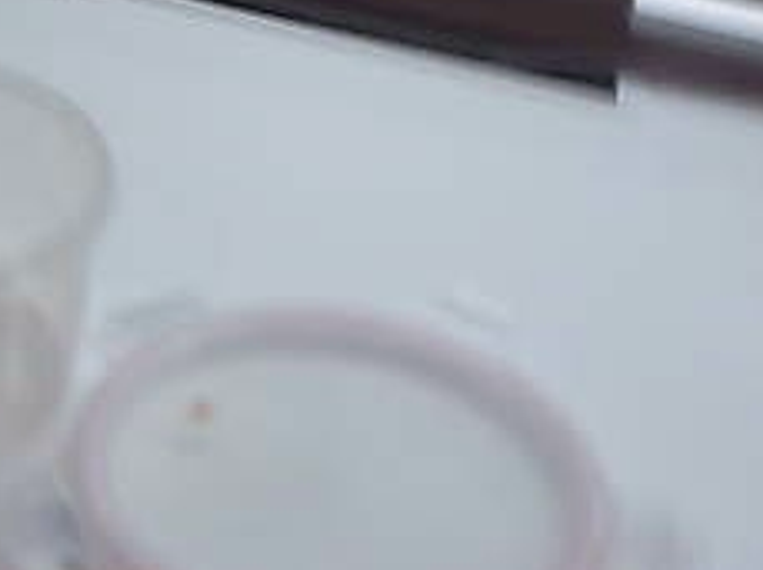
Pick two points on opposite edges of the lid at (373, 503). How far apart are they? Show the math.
Real size ≈ 15.4 cm
Endpoints: (74, 503), (608, 503)
Apparent size = 608 − 74 = 534 px
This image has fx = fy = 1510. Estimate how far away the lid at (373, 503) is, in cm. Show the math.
Depth = focal length × real size ÷ apparent size = 1510 × 15.4 ÷ 534 = 43.5 cm
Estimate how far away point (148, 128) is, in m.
0.64
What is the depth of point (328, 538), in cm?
41.9
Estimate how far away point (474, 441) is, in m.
0.47
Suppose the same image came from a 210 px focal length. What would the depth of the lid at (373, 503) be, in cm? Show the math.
Depth = focal length × real size ÷ apparent size = 210 × 15.4 ÷ 534 = 6.1 cm
